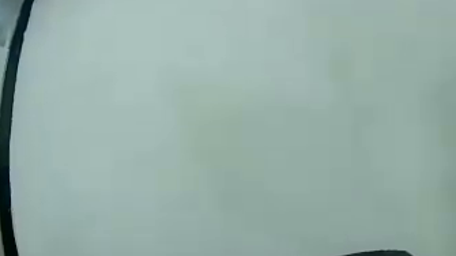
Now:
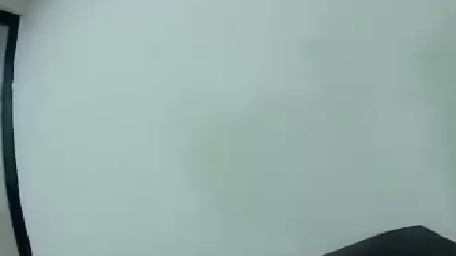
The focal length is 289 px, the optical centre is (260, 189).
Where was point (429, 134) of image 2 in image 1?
[430, 165]
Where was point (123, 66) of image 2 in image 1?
[140, 36]
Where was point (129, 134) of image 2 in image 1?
[134, 105]
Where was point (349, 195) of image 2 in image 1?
[341, 209]
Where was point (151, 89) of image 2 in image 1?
[165, 65]
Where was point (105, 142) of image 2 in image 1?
[107, 109]
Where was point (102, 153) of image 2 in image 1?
[102, 119]
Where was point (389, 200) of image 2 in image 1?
[379, 221]
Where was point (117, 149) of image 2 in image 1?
[118, 118]
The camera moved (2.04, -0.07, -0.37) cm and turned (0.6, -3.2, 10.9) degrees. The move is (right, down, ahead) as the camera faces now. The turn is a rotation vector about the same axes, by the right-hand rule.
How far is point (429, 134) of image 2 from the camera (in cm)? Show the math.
In image 1: (430, 165)
Lens distortion: too large to triangulate
Estimated depth ≈ 48.6 cm
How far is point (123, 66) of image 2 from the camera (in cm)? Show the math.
In image 1: (140, 36)
Lens distortion: too large to triangulate
Estimated depth ≈ 69.8 cm
